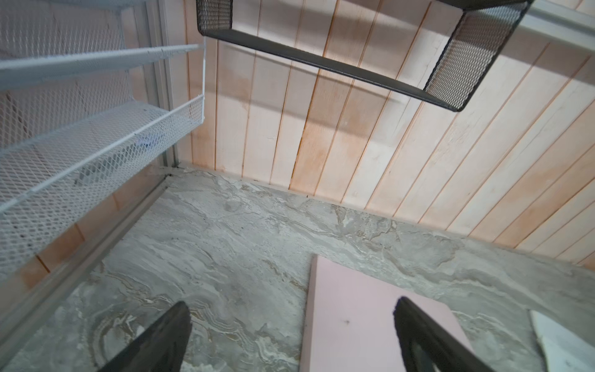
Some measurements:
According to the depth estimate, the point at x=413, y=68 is 37.2 cm from the camera.
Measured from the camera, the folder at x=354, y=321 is 29.3 cm away.
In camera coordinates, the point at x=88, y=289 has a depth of 25.3 cm.
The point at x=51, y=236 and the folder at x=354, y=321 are 33.5 cm apart.
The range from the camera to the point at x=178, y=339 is 8.4 cm.
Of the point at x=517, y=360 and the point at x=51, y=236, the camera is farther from the point at x=517, y=360.
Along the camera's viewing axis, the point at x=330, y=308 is 29.9 cm out.
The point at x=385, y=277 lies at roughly 36.5 cm from the camera.
